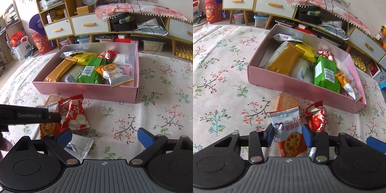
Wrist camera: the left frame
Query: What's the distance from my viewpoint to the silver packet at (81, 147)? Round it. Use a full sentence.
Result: Measured from the camera, the silver packet at (81, 147) is 0.16 meters away.
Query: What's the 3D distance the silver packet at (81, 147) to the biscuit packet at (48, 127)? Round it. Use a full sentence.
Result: The Euclidean distance from the silver packet at (81, 147) to the biscuit packet at (48, 127) measures 0.07 meters.
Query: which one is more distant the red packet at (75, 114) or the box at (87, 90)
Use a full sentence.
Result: Comparing how far the red packet at (75, 114) and the box at (87, 90) are from the camera, the farther is the box.
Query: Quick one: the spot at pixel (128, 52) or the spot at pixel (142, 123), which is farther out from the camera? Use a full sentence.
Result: Of the pair the spot at pixel (142, 123) and the spot at pixel (128, 52), the one farther out is the spot at pixel (128, 52).
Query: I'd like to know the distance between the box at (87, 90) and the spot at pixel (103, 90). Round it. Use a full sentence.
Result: The real-world distance between the box at (87, 90) and the spot at pixel (103, 90) is approximately 0.03 meters.
